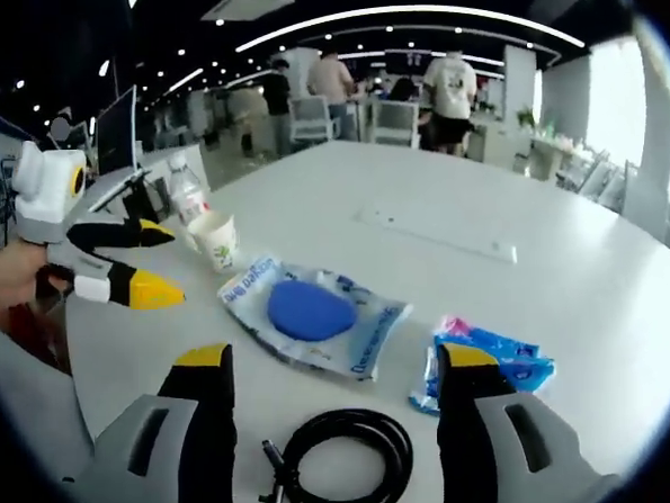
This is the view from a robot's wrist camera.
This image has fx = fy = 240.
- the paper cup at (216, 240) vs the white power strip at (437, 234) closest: The paper cup.
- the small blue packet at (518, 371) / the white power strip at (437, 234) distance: 0.27 metres.
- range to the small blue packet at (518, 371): 0.15 metres.
